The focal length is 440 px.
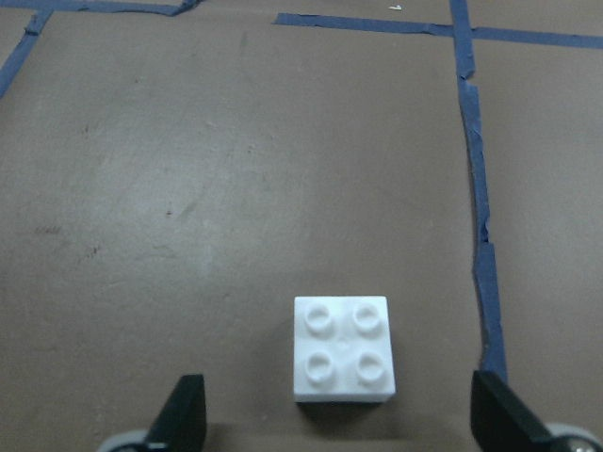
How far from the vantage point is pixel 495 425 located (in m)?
0.128

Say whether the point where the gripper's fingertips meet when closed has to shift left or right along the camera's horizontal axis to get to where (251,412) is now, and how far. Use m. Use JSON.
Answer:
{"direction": "left", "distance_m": 0.030}

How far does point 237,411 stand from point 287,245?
66mm

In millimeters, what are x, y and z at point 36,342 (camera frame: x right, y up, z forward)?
(-99, -43, 161)

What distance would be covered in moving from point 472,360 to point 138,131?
17.7 cm

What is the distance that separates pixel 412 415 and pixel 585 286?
8.9 centimetres

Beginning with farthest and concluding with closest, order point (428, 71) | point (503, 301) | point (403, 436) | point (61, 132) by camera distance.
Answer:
1. point (428, 71)
2. point (61, 132)
3. point (503, 301)
4. point (403, 436)

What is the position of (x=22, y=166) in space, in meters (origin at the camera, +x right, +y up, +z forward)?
(-0.128, 0.028, 0.199)

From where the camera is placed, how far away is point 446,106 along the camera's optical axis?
21.9 cm

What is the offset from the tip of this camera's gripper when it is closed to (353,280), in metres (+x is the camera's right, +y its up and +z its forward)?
(0.008, 0.037, 0.014)

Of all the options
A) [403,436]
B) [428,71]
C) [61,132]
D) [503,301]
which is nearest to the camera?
[403,436]

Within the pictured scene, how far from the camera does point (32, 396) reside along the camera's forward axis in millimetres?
152

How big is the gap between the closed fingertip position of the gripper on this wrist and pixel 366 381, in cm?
3.0

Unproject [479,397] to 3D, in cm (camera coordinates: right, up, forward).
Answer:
(5.6, -5.4, 13.9)

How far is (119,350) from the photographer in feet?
0.526

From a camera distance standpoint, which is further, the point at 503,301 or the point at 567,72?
the point at 567,72

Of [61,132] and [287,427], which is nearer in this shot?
[287,427]

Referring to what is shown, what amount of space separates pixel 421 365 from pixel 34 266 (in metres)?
0.156

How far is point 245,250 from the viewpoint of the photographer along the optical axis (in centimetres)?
18.0

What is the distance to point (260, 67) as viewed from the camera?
0.231 meters

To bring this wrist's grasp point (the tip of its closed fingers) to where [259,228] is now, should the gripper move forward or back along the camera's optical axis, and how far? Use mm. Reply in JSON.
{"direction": "forward", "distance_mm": 25}

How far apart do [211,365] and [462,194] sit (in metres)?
0.127

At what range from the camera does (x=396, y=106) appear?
0.219 metres

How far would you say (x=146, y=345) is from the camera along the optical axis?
0.529ft

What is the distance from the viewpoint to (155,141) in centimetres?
20.7

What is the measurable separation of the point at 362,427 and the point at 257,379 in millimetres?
39

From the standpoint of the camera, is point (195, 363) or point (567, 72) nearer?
point (195, 363)
